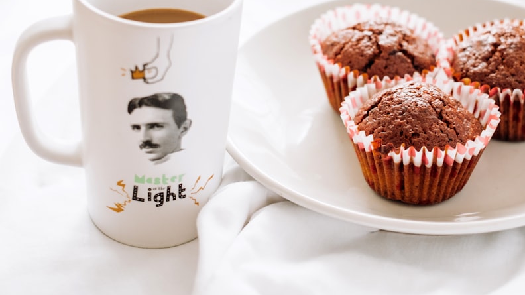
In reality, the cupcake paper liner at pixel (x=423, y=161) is 6.9 centimeters wide.
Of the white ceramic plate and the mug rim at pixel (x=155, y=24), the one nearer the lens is the mug rim.
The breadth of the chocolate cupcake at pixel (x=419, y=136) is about 7.3 centimeters.
